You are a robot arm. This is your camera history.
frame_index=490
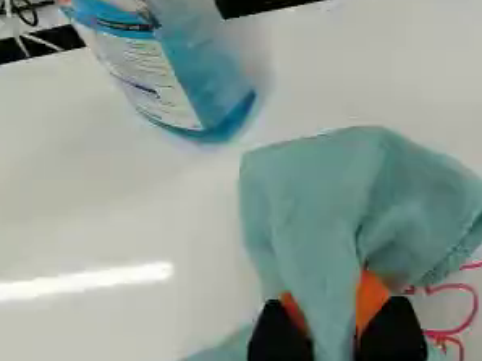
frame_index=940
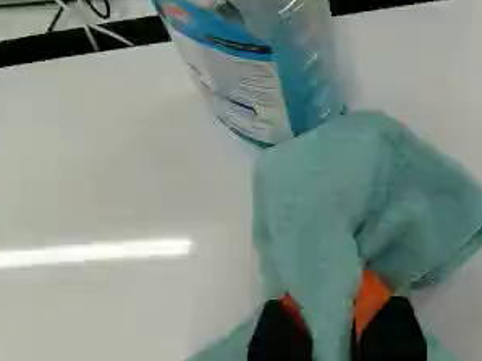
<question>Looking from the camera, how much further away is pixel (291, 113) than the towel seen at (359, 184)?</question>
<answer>about 8.7 centimetres</answer>
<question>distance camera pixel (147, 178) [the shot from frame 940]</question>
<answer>about 30.1 centimetres</answer>
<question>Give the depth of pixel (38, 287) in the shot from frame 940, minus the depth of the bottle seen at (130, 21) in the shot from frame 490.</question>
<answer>6.8 centimetres</answer>
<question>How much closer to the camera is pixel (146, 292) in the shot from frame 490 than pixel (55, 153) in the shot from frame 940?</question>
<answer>8.2 centimetres</answer>
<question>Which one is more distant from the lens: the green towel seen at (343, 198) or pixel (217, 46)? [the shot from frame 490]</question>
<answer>pixel (217, 46)</answer>
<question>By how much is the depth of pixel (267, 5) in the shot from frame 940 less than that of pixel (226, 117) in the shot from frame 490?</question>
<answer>10.3 centimetres</answer>
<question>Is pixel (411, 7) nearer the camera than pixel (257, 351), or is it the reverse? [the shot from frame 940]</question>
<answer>pixel (257, 351)</answer>
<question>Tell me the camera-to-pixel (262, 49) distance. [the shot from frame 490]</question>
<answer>about 33.6 centimetres</answer>
